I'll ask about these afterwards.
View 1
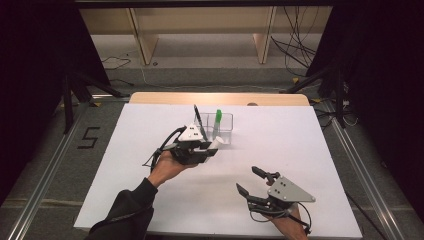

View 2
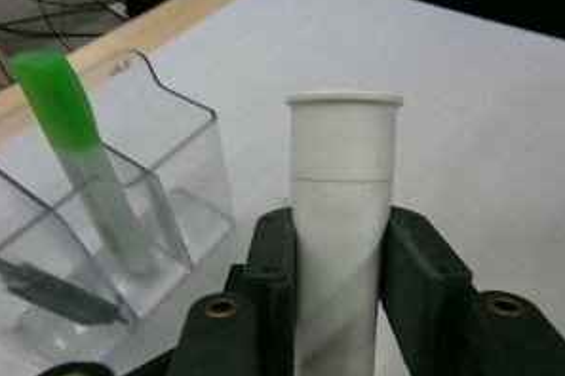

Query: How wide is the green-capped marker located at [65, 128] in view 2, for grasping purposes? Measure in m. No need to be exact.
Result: 0.02m
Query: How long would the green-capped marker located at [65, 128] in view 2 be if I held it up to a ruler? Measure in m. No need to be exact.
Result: 0.11m
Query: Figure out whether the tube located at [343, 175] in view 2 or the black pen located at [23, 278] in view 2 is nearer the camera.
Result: The tube
